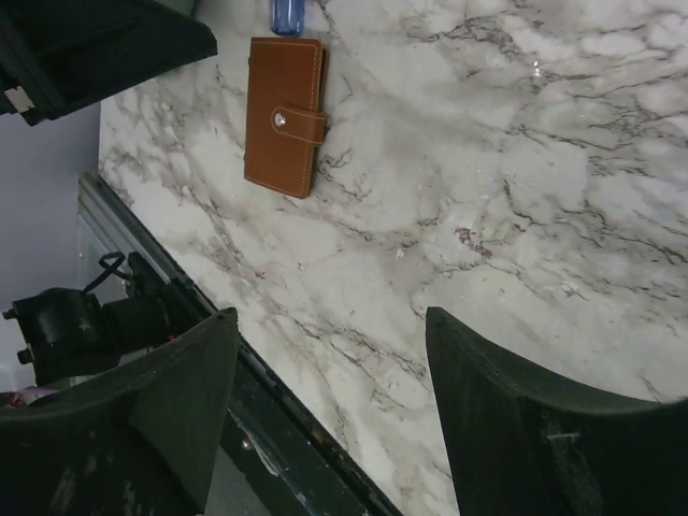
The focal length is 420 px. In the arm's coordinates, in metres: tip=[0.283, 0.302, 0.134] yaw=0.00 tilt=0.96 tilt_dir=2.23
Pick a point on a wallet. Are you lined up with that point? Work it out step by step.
Wallet: at (285, 120)
Spot straight below the gripper: (477, 267)
Error right in the image ≈ -0.131 m
Error up in the image ≈ 0.093 m
Image right, in the arm's axes = (cos(yaw), sin(yaw)) = (cos(0.00), sin(0.00)) = (1.000, 0.000)
Image up, in the arm's axes = (-sin(yaw), cos(yaw)) = (0.000, 1.000)
Move = error right · image right + error up · image up = -0.131 · (1.000, 0.000) + 0.093 · (0.000, 1.000) = (-0.131, 0.093) m
New position = tip + move = (0.283, 0.302) + (-0.131, 0.093) = (0.152, 0.395) m
Distance to move = √((-0.131)² + 0.093²) = 0.161 m
Lined up (within 0.02 m)? 0.161 ≥ 0.02, so no
